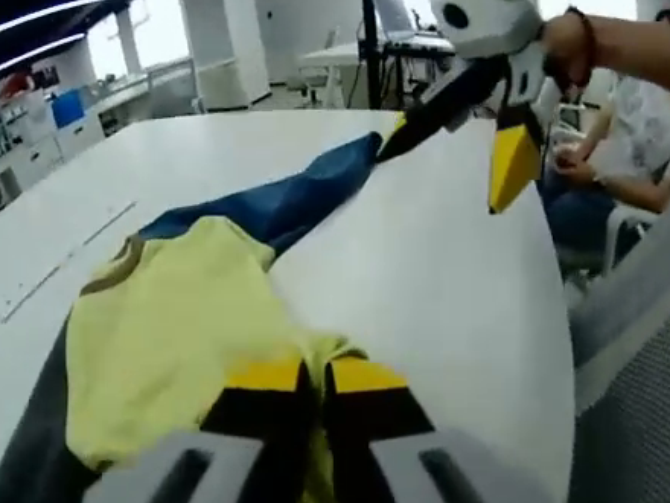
From the camera's point of view, which is nearer: point <347, 206> or point <539, 448>? Tell me briefly.

It looks like point <539, 448> is nearer.

From point <580, 194>, how far is point <149, 52>? Tell me briefly.

It's about 593.5 centimetres.

How far off is point <148, 287> from whoever took this picture? Tell me briefly.

It's about 28.4 centimetres away.

Estimate the distance from the camera to point <232, 279>. Tell me briefly.

Approximately 28.6 centimetres.

Report the depth value at point <283, 203>. Tell me briefly.

Around 34.5 centimetres.

Does point <149, 52> lie beyond 260 centimetres of the camera?

Yes.

